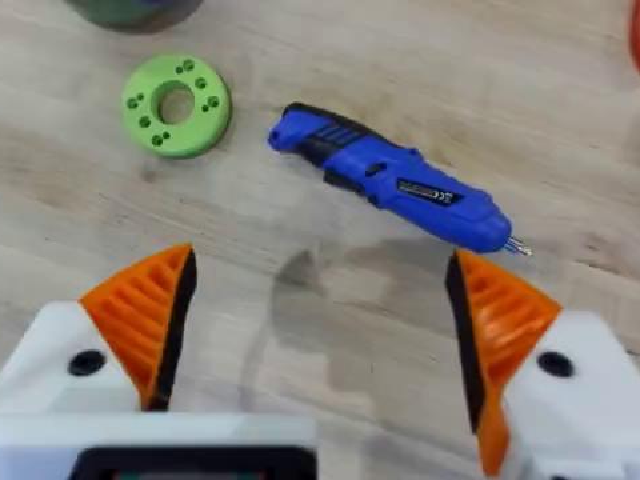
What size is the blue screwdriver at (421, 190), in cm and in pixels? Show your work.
Real span ≈ 19.9 cm
Edges: (280, 121), (511, 234)
Apparent span = √((511 − 280)² + (234 − 121)²) = 257 px
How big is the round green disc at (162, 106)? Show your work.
Real span ≈ 9.1 cm
Edges: (123, 106), (230, 106)
Apparent span = 230 − 123 = 107 px
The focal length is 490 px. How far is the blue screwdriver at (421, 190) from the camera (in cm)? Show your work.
Depth = focal length × real span / apparent span = 490 × 19.9 / 257 = 37.9 cm
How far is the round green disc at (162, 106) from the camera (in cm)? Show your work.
Depth = focal length × real span / apparent span = 490 × 9.1 / 107 = 41.7 cm
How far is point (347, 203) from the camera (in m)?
0.416
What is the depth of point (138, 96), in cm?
41.2
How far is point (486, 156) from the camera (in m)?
0.412
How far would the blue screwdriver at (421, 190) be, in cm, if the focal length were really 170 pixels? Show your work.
Depth = focal length × real span / apparent span = 170 × 19.9 / 257 = 13.2 cm
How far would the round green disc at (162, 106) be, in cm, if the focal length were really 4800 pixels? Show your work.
Depth = focal length × real span / apparent span = 4800 × 9.1 / 107 = 408.2 cm
